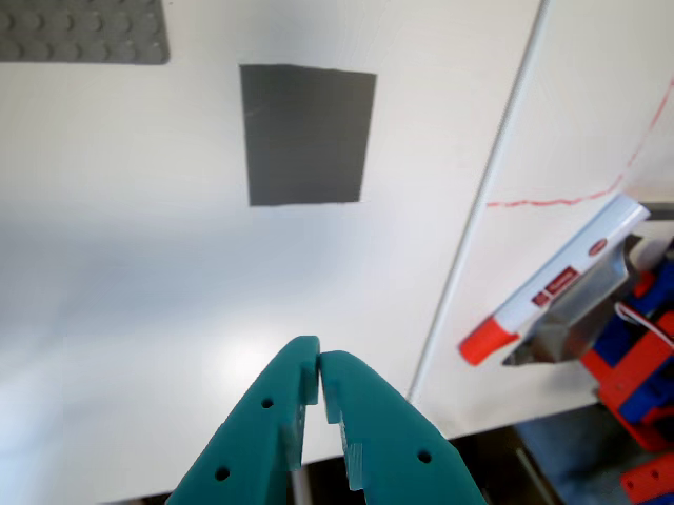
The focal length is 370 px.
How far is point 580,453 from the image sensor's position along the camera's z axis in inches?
18.21

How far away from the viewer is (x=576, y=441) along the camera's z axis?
0.466 metres
